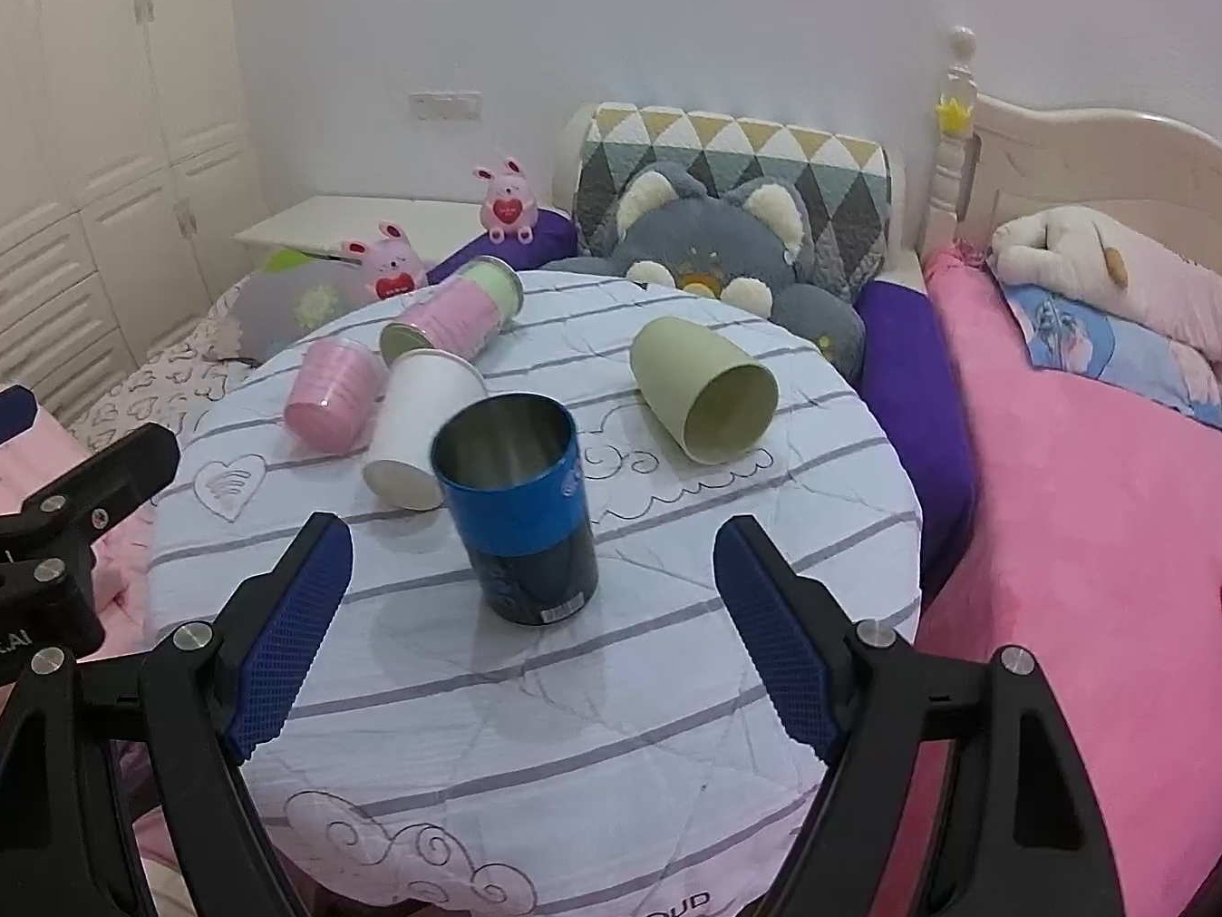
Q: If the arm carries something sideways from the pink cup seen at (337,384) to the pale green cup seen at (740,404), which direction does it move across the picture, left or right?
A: right
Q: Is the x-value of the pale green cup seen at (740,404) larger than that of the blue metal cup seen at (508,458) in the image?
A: yes
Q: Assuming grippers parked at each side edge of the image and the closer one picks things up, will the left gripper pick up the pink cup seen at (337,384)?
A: yes
